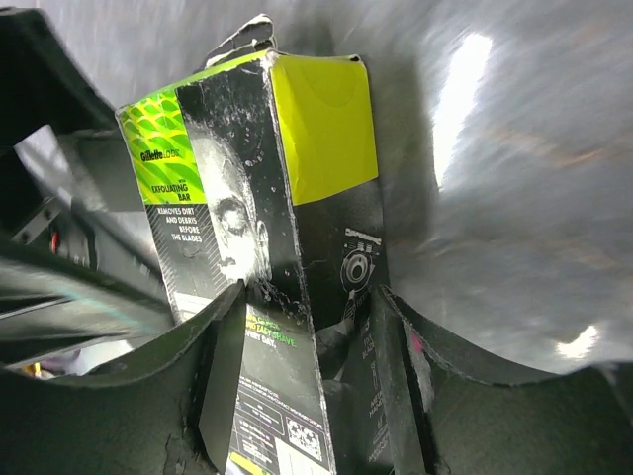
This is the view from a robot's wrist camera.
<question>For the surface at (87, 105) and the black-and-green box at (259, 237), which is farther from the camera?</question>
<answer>surface at (87, 105)</answer>
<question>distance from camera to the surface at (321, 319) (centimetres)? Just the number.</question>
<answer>12.9</answer>
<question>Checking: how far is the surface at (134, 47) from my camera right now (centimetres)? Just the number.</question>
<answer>23.7</answer>
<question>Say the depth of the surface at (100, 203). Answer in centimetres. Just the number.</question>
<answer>21.7</answer>
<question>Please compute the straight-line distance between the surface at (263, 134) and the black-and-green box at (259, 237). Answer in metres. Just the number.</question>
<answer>0.035</answer>
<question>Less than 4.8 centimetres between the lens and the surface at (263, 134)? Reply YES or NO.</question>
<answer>NO</answer>
